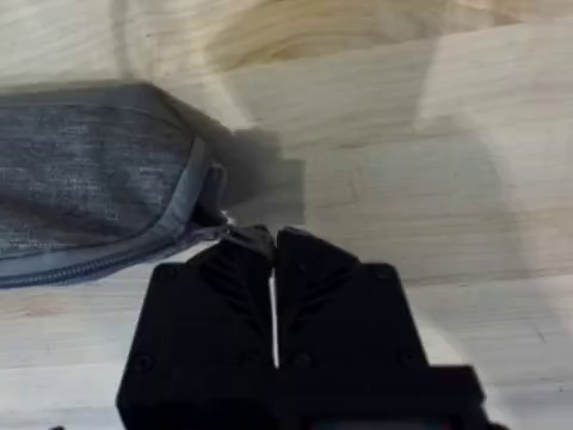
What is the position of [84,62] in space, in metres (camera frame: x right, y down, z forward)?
(-0.094, -0.071, 0.199)

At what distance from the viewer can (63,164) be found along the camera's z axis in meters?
0.176

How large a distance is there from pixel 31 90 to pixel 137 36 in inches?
2.44

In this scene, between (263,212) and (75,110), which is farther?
(263,212)

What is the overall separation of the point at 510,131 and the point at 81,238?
0.194m

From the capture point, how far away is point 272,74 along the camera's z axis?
0.199 meters

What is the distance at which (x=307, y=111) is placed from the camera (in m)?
0.207

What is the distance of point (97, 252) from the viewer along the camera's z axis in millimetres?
163

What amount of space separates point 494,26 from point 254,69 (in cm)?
10.4

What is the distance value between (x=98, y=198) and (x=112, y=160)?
1.8cm

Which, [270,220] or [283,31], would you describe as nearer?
[283,31]

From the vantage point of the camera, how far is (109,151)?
180 millimetres

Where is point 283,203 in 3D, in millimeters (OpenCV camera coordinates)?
(-2, -6, 233)

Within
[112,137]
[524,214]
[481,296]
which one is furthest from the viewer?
[481,296]

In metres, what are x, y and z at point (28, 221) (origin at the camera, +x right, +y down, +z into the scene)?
(-0.098, 0.002, 0.162)

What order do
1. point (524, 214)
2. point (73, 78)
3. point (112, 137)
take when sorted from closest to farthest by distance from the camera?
point (112, 137)
point (73, 78)
point (524, 214)

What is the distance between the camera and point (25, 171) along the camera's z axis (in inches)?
6.79

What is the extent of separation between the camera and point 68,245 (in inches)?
6.32

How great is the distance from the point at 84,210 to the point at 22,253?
0.087ft

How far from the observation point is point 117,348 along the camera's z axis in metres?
0.297

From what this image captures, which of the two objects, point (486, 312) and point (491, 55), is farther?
point (486, 312)

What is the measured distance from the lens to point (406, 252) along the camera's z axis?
0.246 meters

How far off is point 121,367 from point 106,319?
0.045 metres
